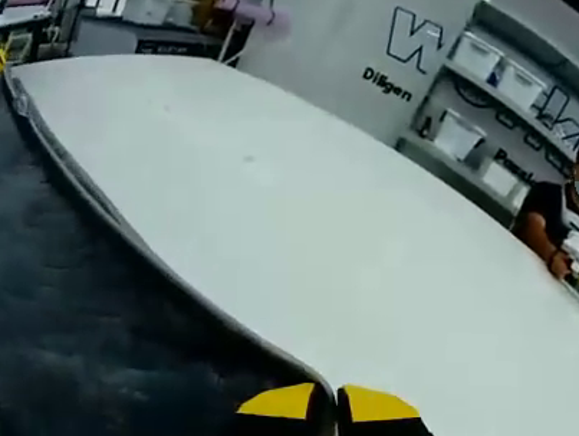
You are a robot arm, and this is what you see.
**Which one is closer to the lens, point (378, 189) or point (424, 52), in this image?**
point (378, 189)

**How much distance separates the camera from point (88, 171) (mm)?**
approx. 261 mm

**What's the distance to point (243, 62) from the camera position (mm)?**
approx. 2661 mm

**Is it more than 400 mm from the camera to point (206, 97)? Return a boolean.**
true

